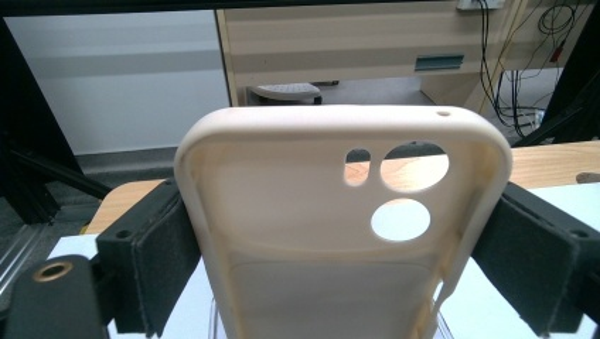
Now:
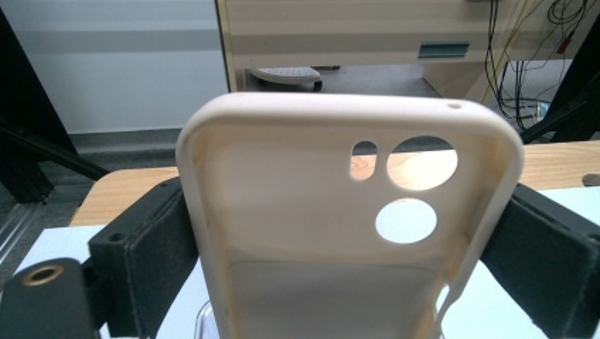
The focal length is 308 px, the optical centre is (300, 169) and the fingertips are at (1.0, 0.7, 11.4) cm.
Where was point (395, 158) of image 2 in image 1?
[394, 164]
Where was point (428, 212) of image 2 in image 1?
[421, 211]
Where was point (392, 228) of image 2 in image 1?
[387, 227]
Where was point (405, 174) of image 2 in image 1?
[404, 178]
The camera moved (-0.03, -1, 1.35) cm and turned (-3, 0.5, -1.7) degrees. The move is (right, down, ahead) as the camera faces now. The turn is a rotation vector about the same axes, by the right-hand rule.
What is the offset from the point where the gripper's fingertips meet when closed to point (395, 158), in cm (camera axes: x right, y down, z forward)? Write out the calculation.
Match in image 1: (394, 164)
Lens distortion: small
With the camera's turn undone = (394, 164) rotated by (3, -0.5, 1.7) degrees = (392, 151)
Disparity in y = 151 - 158 = -7 px, too small to triangulate
Depth ≈ 36.2 cm
Right of the camera = (x - centre x) * depth / focal length = (395 - 300) * 36.2 / 308 = 11.2 cm
Down from the camera = (y - centre y) * depth / focal length = (158 - 169) * 36.2 / 308 = -1.3 cm
Offset = (right, down, depth) - fingertips = (11.2, -1.3, 36.2) - (1.0, 0.7, 11.4) = (10.2, -2.0, 24.8) cm
Is that point where the fingertips would close? no
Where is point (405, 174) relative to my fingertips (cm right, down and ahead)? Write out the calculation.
Match in image 1: (404, 178)
Lens distortion: small
With the camera's turn undone = (404, 178) rotated by (3, -0.5, 1.7) degrees = (401, 165)
Disparity in y = 165 - 174 = -9 px, too small to triangulate
Depth ≈ 34.1 cm
Right of the camera = (x - centre x) * depth / focal length = (405 - 300) * 34.1 / 308 = 11.6 cm
Down from the camera = (y - centre y) * depth / focal length = (174 - 169) * 34.1 / 308 = 0.6 cm
Offset = (right, down, depth) - fingertips = (11.6, 0.6, 34.1) - (1.0, 0.7, 11.4) = (10.6, -0.1, 22.7) cm
Is that point where the fingertips would close? no
